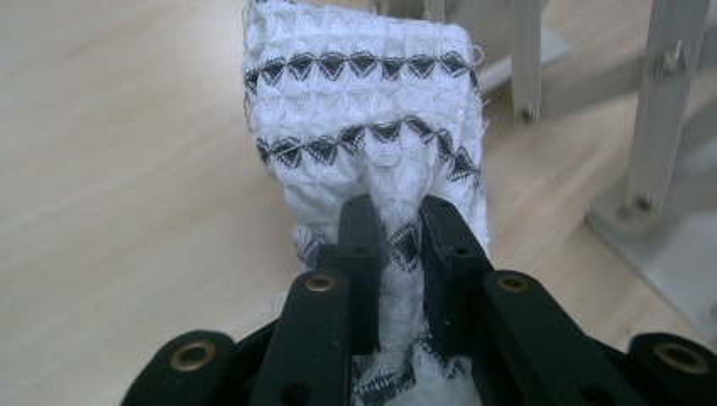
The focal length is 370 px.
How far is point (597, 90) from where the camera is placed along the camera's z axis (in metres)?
0.15

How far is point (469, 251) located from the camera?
8.0cm

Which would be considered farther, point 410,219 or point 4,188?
point 4,188

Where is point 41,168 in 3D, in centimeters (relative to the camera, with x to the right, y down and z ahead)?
(-17.2, -1.9, 19.7)

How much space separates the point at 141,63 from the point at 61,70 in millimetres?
48

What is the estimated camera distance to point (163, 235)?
0.598 feet

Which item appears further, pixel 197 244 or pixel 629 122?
pixel 629 122

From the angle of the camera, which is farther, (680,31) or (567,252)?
(567,252)

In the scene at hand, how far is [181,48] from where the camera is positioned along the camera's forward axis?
0.836 feet

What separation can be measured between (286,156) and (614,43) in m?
0.31

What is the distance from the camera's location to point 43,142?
206 mm

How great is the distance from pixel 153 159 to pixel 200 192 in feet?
0.12

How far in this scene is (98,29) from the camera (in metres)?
0.26

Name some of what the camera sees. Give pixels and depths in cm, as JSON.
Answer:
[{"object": "cloth", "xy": [364, 110], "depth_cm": 13.4}]

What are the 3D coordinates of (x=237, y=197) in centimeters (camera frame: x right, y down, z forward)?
(-6.5, -0.3, 19.7)

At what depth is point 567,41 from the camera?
0.29 m

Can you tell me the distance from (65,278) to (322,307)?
0.545 ft

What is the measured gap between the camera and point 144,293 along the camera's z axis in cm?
16.8
